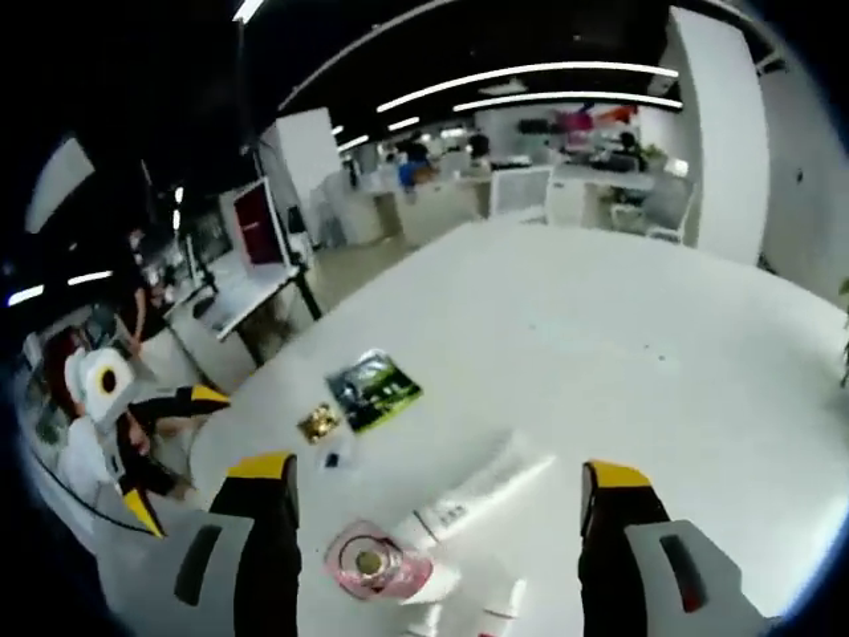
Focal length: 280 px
The width of the green packet is 11.5 cm.
The camera sees the table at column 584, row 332 at a depth of 42.8 cm.
